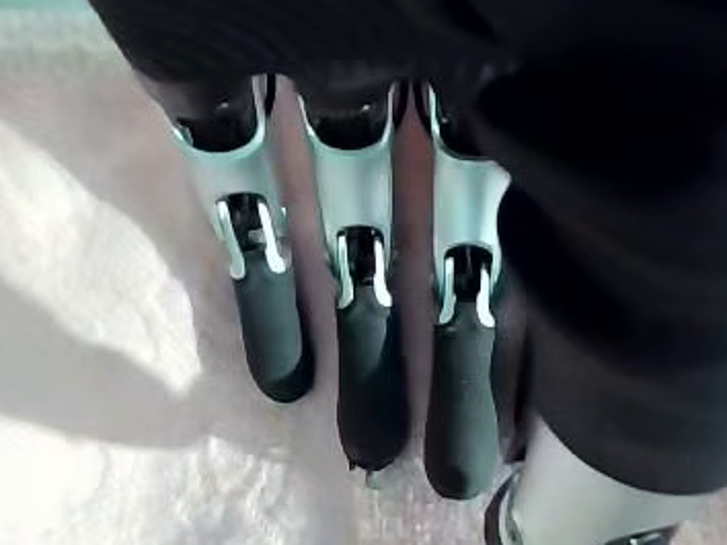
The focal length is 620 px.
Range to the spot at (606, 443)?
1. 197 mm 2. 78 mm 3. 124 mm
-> 2
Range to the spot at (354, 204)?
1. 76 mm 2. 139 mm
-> 2
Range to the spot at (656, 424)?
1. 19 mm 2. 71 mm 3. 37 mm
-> 2
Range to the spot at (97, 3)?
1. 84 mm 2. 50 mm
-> 1
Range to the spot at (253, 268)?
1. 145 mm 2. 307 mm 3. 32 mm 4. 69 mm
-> 1
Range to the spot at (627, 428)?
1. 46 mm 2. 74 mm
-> 2
